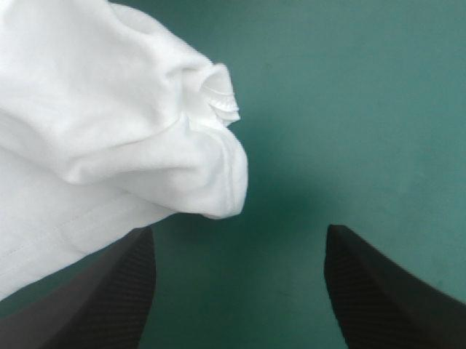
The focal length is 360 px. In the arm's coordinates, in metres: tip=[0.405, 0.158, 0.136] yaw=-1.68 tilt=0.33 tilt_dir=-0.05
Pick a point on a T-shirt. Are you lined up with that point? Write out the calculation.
T-shirt: pixel (117, 109)
Going straight down, the gripper lands at: (236, 221)
Gap right in the image ≈ -0.048 m
Gap up in the image ≈ 0.049 m
Image right, in the arm's axes = (cos(yaw), sin(yaw)) = (cos(-1.68), sin(-1.68)) = (-0.109, -0.994)
Image up, in the arm's axes = (-sin(yaw), cos(yaw)) = (0.994, -0.109)
Move = gap right × image right + gap up × image up = -0.048 × (-0.109, -0.994) + 0.049 × (0.994, -0.109) = (0.054, 0.042) m
Target = tip + move = (0.405, 0.158) + (0.054, 0.042) = (0.459, 0.200) m
Distance to move = √(0.054² + 0.042²) = 0.068 m
Lined up (within 0.02 m)? 0.068 ≥ 0.02, so no
